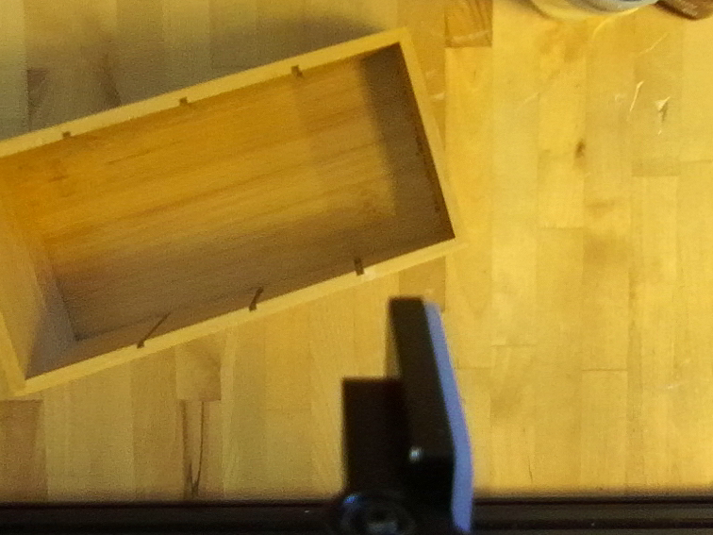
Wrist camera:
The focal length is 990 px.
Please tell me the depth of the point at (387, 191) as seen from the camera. 60.0 cm.
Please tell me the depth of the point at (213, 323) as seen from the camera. 52.3 cm.
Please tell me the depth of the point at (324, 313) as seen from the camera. 61.6 cm.
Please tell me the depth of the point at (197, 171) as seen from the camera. 59.4 cm.
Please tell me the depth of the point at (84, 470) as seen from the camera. 62.6 cm.
